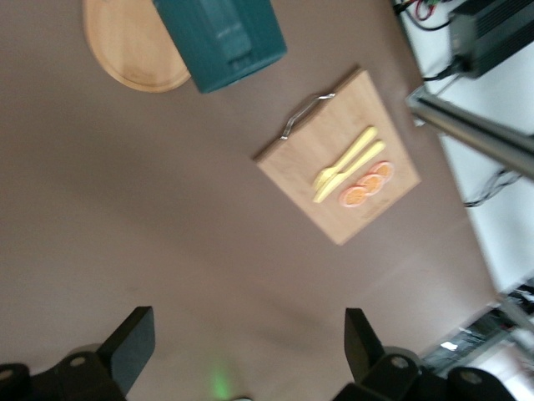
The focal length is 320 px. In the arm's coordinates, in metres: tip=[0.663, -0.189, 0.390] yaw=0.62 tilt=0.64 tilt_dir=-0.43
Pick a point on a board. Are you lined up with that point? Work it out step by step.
Board: pixel (292, 162)
Going straight down, the gripper lands at: (165, 98)
Offset right in the picture ≈ 0.196 m
Offset up in the picture ≈ -0.137 m
Picture right, in the arm's axes = (cos(yaw), sin(yaw)) = (cos(0.62), sin(0.62)) = (0.814, 0.581)
Picture up, in the arm's axes = (-sin(yaw), cos(yaw)) = (-0.581, 0.814)
Move = offset right × picture right + offset up × picture up = 0.196 × (0.814, 0.581) + (-0.137) × (-0.581, 0.814) = (0.239, 0.002) m
Goal = tip + move = (0.663, -0.189) + (0.239, 0.002) = (0.902, -0.187) m
Distance to move = √(0.239² + 0.002²) = 0.239 m
Lined up (within 0.02 m)? 0.239 ≥ 0.02, so no
